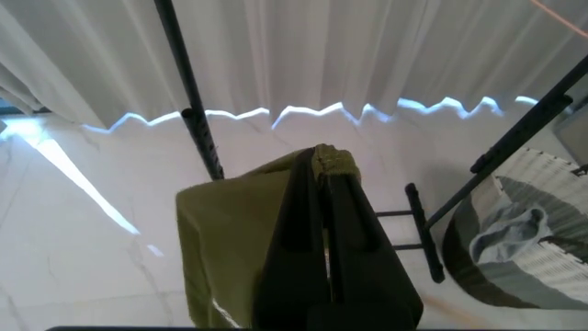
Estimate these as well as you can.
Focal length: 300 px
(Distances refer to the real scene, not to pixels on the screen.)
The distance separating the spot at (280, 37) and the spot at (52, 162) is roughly one thousand one hundred fifty-two millimetres.
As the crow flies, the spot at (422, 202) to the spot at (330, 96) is six hundred forty-one millimetres.
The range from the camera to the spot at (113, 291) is one thousand sixty millimetres.
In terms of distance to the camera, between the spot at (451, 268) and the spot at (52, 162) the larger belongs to the spot at (52, 162).
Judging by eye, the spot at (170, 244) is one thousand one hundred fifty-eight millimetres from the camera.
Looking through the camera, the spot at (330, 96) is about one thousand four hundred thirty-nine millimetres away.
